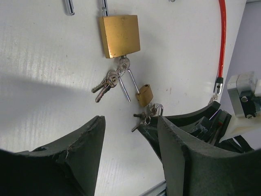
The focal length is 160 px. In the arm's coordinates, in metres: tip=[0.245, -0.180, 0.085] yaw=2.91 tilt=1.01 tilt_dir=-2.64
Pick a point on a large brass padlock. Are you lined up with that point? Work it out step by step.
Large brass padlock: at (119, 36)
Spot straight below the gripper: (87, 104)
Error right in the picture ~ 0.038 m
Error up in the picture ~ 0.079 m
Picture right, in the arm's axes = (cos(yaw), sin(yaw)) = (cos(2.91), sin(2.91)) = (-0.973, 0.230)
Picture up, in the arm's axes = (-sin(yaw), cos(yaw)) = (-0.230, -0.973)
Move = error right * picture right + error up * picture up = 0.038 * (-0.973, 0.230) + 0.079 * (-0.230, -0.973) = (-0.055, -0.068) m
Target = tip + move = (0.245, -0.180) + (-0.055, -0.068) = (0.190, -0.248) m
Length of the move = sqrt((-0.055)**2 + (-0.068)**2) = 0.087 m
Lined up (within 0.02 m)? 0.087 >= 0.02, so no
